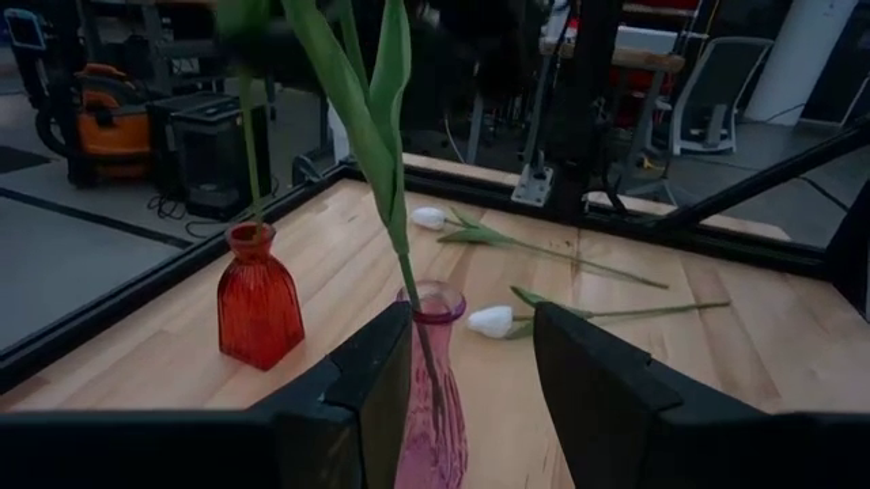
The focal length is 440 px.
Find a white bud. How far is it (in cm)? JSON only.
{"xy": [491, 321], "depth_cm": 42.6}
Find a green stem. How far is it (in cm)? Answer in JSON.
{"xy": [524, 245], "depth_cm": 58.8}
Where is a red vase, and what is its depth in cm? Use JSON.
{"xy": [258, 300], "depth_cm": 34.0}
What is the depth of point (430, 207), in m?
0.655
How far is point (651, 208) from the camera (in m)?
0.718
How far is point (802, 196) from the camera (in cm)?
312.2
